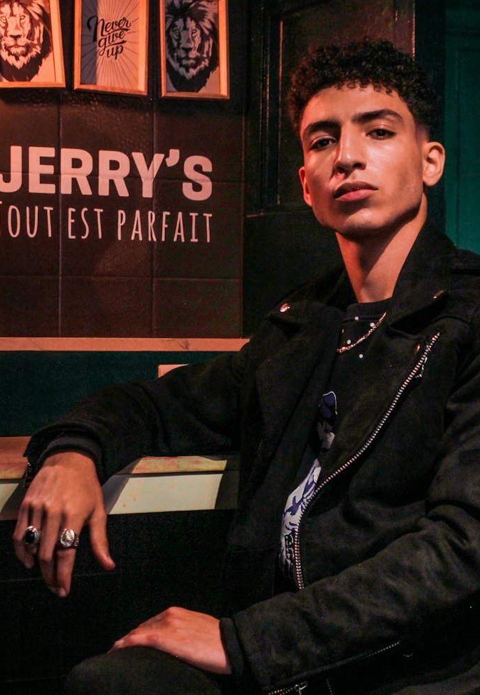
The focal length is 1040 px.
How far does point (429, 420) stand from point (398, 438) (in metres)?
0.05

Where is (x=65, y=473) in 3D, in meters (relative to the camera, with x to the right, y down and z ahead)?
(-0.27, 0.20, 1.62)

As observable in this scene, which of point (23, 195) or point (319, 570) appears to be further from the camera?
point (23, 195)

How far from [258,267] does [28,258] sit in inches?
25.2

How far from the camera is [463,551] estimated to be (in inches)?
55.3

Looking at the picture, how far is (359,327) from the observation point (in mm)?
1809

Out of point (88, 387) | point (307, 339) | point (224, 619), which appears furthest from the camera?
point (88, 387)

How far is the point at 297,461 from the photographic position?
5.66ft

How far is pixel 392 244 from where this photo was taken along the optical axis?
181 cm

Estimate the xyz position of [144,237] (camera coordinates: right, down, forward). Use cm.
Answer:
(-27, -31, 301)

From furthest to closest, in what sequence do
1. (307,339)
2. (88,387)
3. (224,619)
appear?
(88,387) > (307,339) > (224,619)

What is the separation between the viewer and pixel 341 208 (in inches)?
71.4

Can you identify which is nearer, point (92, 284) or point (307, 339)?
point (307, 339)

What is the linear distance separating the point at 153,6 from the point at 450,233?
110 cm

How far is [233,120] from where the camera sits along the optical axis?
3081mm

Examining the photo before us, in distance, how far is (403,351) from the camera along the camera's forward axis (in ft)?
5.30

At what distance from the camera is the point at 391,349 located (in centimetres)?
164

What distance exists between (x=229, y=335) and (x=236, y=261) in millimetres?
222

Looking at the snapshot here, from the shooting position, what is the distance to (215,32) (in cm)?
303

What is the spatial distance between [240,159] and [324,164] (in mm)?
1271

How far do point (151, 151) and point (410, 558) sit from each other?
73.7 inches

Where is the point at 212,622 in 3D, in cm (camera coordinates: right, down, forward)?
(-4, 39, 145)
